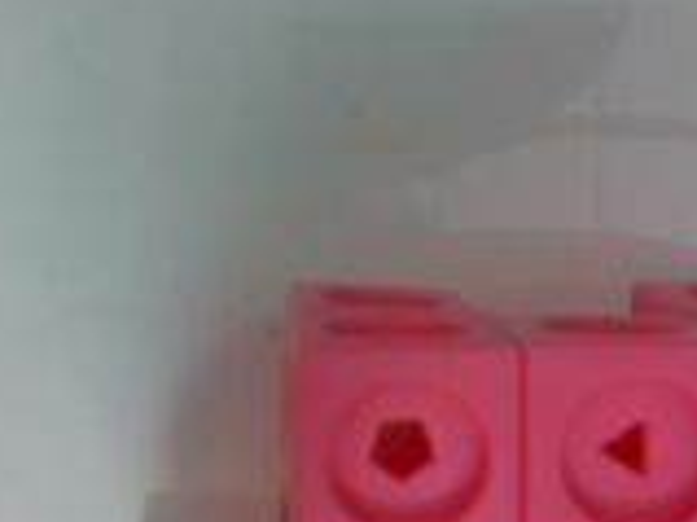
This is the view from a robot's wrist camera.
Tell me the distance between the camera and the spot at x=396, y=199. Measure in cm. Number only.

15.4

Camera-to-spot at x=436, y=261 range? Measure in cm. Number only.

15.5

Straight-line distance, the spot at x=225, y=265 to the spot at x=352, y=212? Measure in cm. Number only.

1.6

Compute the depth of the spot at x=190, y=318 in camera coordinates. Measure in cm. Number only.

15.2

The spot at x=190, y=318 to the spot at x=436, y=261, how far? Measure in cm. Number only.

2.9

